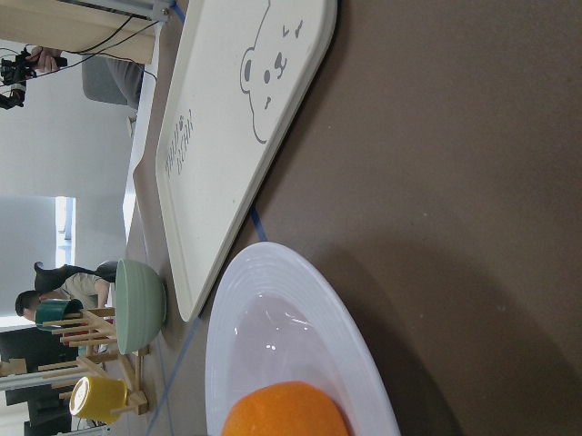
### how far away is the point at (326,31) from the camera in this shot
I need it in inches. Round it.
9

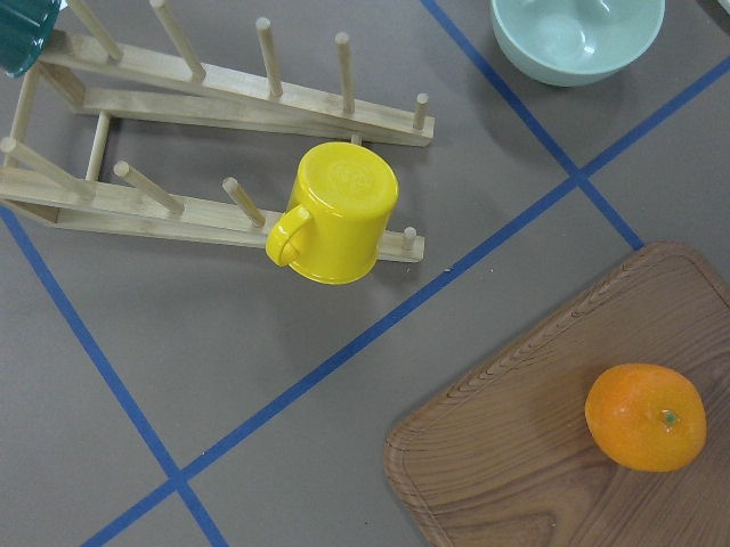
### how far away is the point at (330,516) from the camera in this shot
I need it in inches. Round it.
16

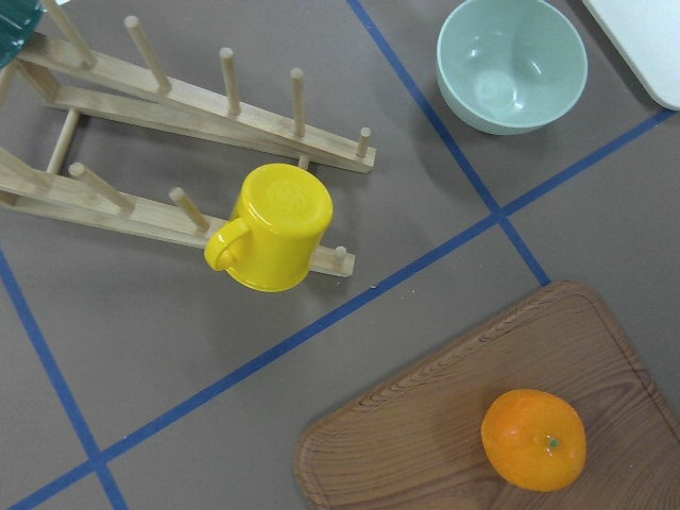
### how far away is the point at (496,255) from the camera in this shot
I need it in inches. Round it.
18

